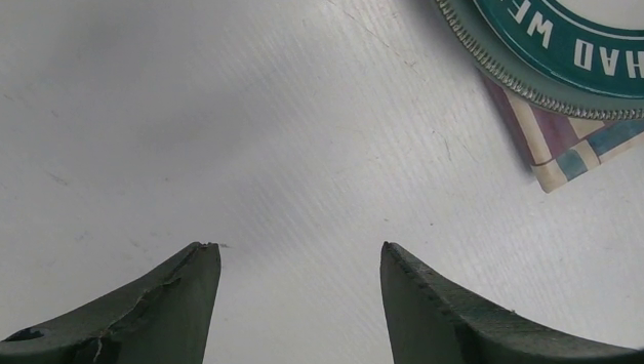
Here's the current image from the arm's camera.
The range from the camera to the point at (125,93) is 20.6 cm.
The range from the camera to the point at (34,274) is 23.9 cm.
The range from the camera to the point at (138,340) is 7.6 cm.
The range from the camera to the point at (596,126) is 21.9 cm.
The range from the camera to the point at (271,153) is 22.5 cm.
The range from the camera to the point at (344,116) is 22.1 cm.
